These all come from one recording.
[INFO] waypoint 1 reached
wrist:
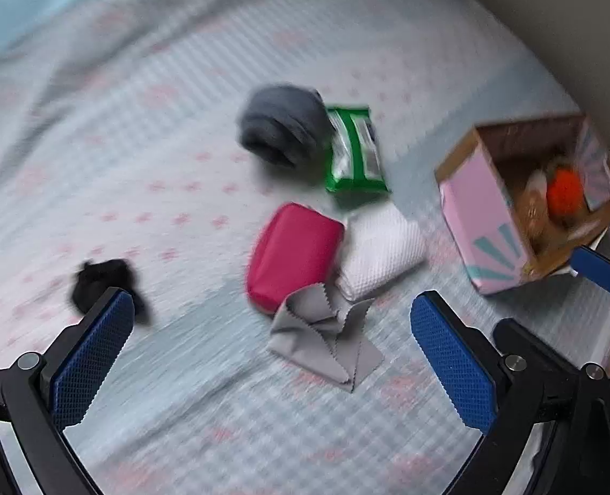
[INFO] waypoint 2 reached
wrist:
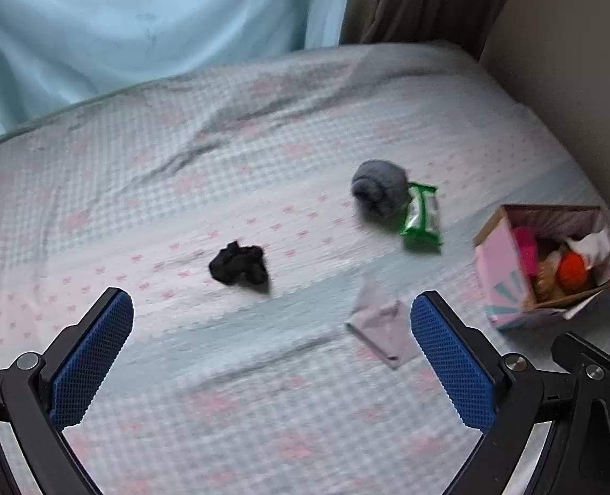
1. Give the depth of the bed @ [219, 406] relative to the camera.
366 mm
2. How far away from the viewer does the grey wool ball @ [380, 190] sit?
482 mm
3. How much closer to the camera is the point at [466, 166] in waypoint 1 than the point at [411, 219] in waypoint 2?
177 mm
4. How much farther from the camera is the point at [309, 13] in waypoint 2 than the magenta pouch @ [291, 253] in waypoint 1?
556 mm
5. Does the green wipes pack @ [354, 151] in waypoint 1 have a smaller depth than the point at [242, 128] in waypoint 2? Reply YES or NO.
YES
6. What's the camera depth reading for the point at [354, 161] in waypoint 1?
335 mm
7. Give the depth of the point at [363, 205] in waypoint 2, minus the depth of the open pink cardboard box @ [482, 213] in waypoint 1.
222 mm
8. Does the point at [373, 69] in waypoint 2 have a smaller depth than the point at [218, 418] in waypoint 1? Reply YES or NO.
NO
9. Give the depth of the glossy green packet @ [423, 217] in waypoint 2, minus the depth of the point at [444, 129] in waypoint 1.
89 mm
